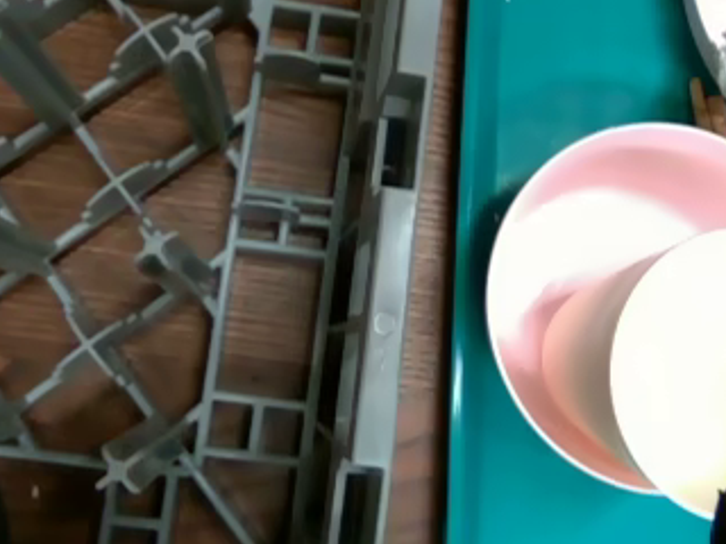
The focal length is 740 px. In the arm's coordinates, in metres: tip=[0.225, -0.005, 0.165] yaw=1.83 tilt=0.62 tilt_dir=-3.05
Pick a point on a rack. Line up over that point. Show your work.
Rack: pixel (395, 182)
Where the gripper would land: (302, 419)
Offset right in the image ≈ 0.018 m
Offset up in the image ≈ 0.065 m
Image right, in the arm's axes = (cos(yaw), sin(yaw)) = (cos(1.83), sin(1.83)) = (-0.256, 0.967)
Image up, in the arm's axes = (-sin(yaw), cos(yaw)) = (-0.967, -0.256)
Move = offset right × image right + offset up × image up = 0.018 × (-0.256, 0.967) + 0.065 × (-0.967, -0.256) = (-0.067, 0.001) m
New position = tip + move = (0.225, -0.005) + (-0.067, 0.001) = (0.158, -0.004) m
Distance to move = √((-0.067)² + 0.001²) = 0.067 m
Already lined up (within 0.02 m)? 0.067 ≥ 0.02, so no
